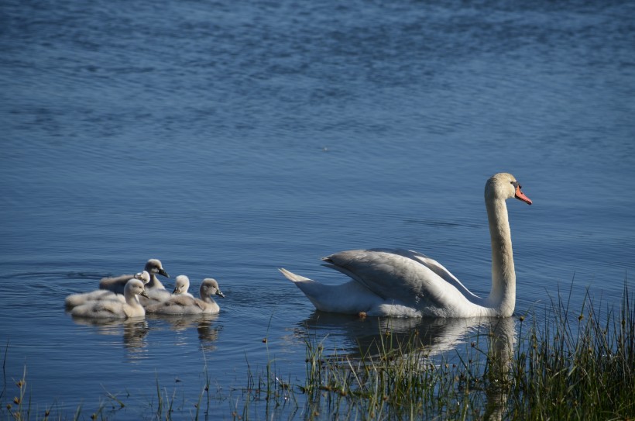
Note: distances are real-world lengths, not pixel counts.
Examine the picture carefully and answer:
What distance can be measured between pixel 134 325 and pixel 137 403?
4.31 metres

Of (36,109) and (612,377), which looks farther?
(36,109)

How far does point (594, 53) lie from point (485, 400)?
30785 mm

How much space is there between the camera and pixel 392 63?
134 ft

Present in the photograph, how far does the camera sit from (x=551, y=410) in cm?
1336

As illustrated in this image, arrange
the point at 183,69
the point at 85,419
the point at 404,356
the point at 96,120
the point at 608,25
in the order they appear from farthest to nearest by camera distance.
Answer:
the point at 608,25 → the point at 183,69 → the point at 96,120 → the point at 404,356 → the point at 85,419

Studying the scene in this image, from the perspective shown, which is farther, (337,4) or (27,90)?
(337,4)

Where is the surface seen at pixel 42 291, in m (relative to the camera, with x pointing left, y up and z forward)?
(2.47, -0.72, 19.80)

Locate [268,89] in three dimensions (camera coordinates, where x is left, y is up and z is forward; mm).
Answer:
(817, 2008, 36594)

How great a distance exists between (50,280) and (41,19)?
24768mm

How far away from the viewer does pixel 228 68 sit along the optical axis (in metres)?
39.0

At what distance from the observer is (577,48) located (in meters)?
45.6

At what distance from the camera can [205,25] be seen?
4547 cm

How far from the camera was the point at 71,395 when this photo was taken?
47.5 ft

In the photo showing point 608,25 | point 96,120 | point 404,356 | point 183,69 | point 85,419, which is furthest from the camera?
point 608,25

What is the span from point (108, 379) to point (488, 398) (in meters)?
2.61

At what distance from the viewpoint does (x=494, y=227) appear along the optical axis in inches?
803

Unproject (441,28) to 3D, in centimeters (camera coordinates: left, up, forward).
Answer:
(-259, 381, 4612)

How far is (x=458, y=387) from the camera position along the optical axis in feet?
48.5

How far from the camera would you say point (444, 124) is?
112ft

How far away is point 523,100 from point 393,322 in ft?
61.2

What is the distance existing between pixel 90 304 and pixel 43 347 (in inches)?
66.4

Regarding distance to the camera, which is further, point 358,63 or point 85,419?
point 358,63
